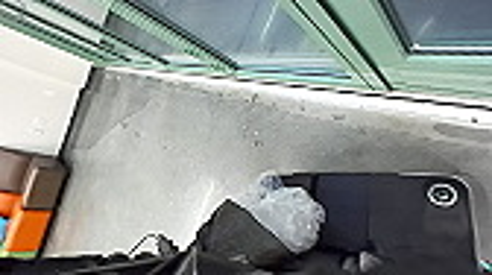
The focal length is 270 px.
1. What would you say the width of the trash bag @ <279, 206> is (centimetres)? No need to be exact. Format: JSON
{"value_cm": 14}
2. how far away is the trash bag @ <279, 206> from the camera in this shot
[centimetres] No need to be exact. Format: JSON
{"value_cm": 72}
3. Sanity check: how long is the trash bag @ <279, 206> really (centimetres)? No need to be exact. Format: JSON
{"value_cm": 23}
